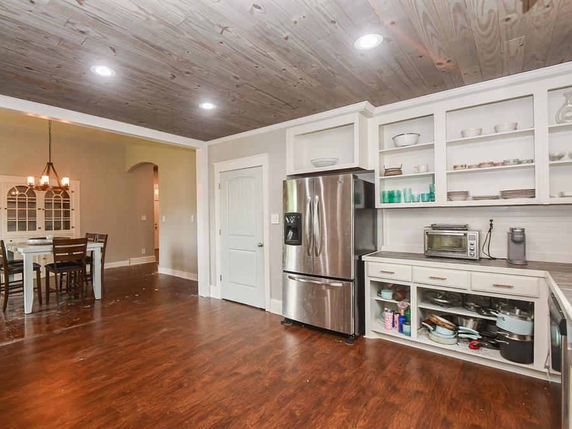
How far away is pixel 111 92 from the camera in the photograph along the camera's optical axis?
2756 mm

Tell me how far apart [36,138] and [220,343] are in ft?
19.3

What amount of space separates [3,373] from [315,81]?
139 inches

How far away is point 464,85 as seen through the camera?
112 inches

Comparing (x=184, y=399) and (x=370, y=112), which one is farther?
(x=370, y=112)

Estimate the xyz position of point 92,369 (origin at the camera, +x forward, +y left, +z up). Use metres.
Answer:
(2.44, 1.60, -1.28)

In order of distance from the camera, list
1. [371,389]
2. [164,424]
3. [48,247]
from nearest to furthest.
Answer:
[164,424], [371,389], [48,247]

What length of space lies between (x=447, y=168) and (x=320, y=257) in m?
1.54

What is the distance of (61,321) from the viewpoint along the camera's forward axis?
3501mm

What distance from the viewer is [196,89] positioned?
9.02ft

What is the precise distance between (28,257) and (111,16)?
377 cm

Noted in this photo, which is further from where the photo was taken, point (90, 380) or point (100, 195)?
point (100, 195)

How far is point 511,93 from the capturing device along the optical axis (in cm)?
272

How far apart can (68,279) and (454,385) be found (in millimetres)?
5283

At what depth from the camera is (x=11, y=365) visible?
2465mm

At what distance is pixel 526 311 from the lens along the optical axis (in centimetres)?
259

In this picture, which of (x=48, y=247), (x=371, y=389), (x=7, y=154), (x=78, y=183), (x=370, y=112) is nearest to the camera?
(x=371, y=389)

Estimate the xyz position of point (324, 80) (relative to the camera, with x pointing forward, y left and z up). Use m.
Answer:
(2.66, -0.33, 1.15)

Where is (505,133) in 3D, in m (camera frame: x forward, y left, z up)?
(2.73, -1.87, 0.70)

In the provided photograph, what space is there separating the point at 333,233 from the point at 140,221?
20.1 feet

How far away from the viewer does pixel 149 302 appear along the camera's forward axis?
14.3ft

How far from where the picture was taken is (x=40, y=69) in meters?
2.29

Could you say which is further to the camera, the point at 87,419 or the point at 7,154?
the point at 7,154
